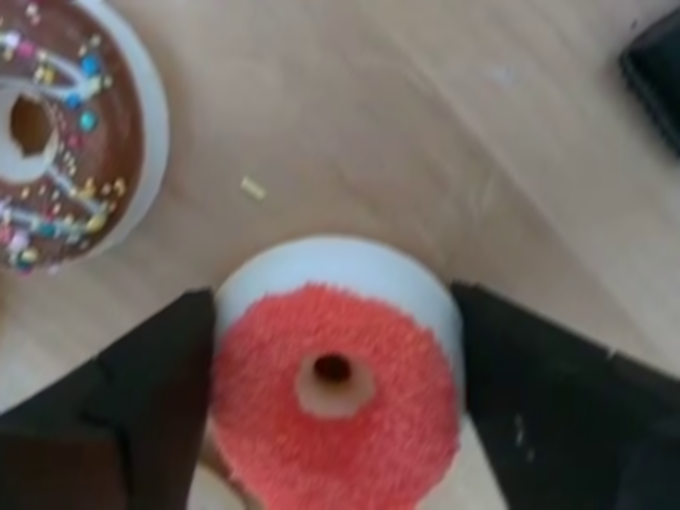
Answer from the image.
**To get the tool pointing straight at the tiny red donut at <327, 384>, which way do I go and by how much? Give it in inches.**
0.0 left / 0.3 down

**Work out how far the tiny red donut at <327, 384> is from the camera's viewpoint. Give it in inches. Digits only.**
3.8

